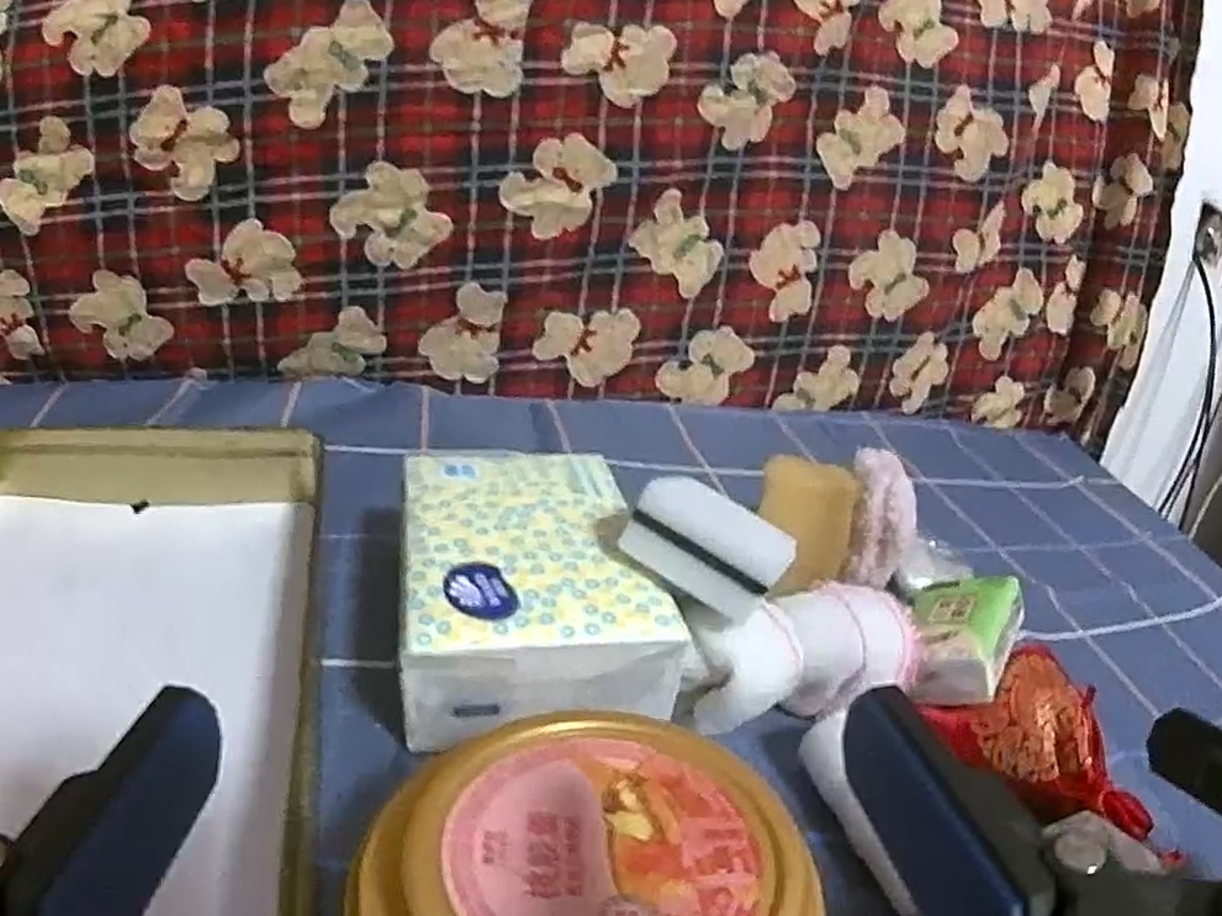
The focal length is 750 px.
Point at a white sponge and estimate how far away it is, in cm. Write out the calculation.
Position in the image: (697, 539)
Endpoints: (635, 504), (770, 586)
Span in the image = sqrt((770 - 635)**2 + (586 - 504)**2) = 158 px
True span ~ 5.3 cm
Depth = focal length * true span / span in the image = 750 * 5.3 / 158 = 25.2 cm
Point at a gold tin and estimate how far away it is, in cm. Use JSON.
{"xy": [587, 906], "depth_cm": 14.2}
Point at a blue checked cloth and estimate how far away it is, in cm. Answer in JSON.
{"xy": [1128, 605], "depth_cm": 35.9}
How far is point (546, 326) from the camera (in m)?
0.52
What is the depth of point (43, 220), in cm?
40.0
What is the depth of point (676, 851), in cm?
15.6
